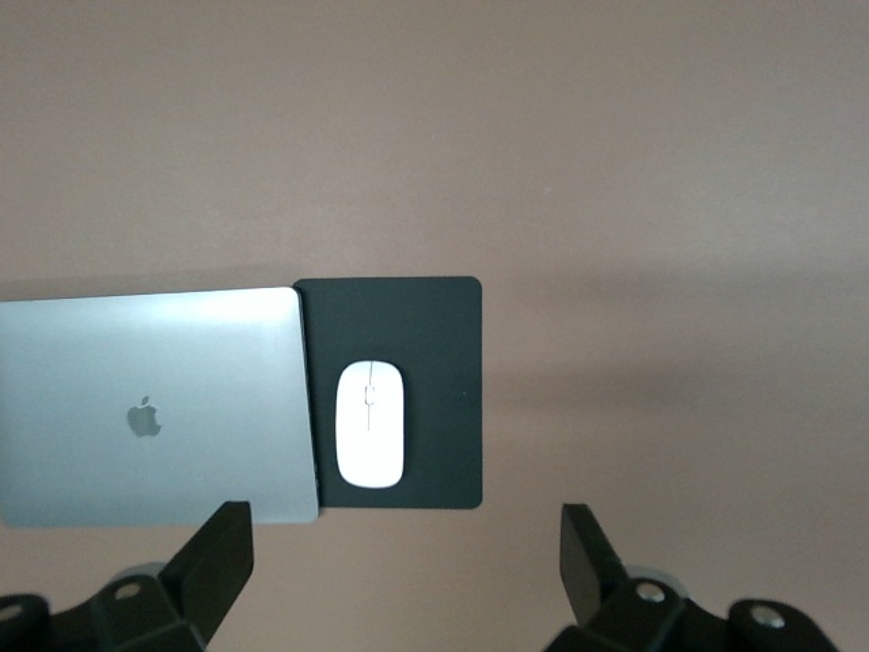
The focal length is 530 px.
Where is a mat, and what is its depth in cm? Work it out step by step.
Position in the image: (441, 394)
Edge pixels: (389, 279), (389, 507)
Size in the image = 507 - 279 = 228 px
Actual size ≈ 20.4 cm
Distance = focal length · actual size / size in the image = 530 · 20.4 / 228 = 47.4 cm
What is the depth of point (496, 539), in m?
0.473
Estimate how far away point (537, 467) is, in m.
0.462
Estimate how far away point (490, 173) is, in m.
0.431
